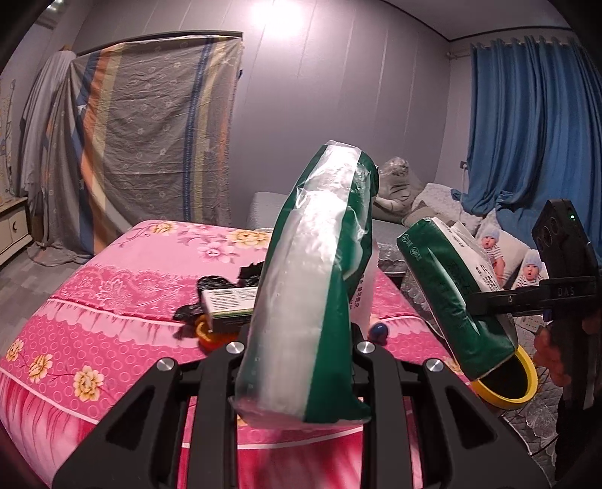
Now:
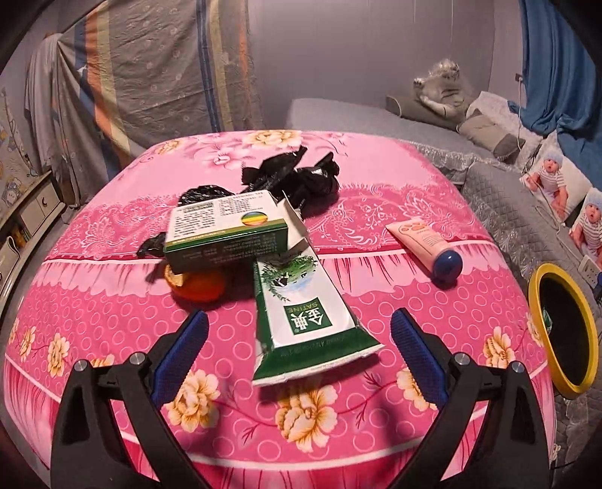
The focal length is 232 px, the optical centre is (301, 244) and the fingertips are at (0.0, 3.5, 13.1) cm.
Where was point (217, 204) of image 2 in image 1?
[235, 292]
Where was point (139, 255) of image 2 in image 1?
[175, 318]
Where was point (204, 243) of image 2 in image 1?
[239, 315]
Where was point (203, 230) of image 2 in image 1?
[233, 308]
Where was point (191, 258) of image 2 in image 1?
[228, 324]
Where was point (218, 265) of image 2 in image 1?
[241, 330]
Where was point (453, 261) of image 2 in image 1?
[382, 329]
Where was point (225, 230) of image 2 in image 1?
[248, 309]
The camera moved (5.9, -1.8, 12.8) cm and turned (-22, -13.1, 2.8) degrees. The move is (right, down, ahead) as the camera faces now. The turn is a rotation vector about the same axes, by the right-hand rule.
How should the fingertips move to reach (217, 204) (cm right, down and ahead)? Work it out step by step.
Match in image 1: (235, 292)
Lens distortion: small
Corrected for the turn = (235, 292) rotated by (22, 13.1, -2.8) degrees = (291, 203)
Parallax in x = 291 - 217 = 74 px
Pixels from centre = 291 - 301 = -10 px
Depth = (focal length · move right - pixels from centre · move ahead) / parallax = (232 · 5.9 - (-10) · 12.8) / 74 = (1368.8 - (-128)) / 74 = 1496.8 / 74 = 20.2 cm
Right of the camera ≈ -7.8 cm
Down from the camera ≈ -3.8 cm
From the fingertips = (right, down, depth) - fingertips = (-7.8, -3.8, 20.2) - (0.0, 3.5, 13.1) = (-7.8, -7.3, 7.1) cm
Is that point where the fingertips would close? no
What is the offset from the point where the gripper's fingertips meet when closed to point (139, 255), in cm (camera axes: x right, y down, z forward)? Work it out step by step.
Match in image 1: (175, 318)
Lens distortion: too large to triangulate
Depth by eye ≈ 18.5 cm
Right of the camera ≈ -15.7 cm
Down from the camera ≈ 1.0 cm
From the fingertips = (right, down, depth) - fingertips = (-15.7, 1.0, 18.5) - (0.0, 3.5, 13.1) = (-15.7, -2.5, 5.4) cm
Is that point where the fingertips would close? no
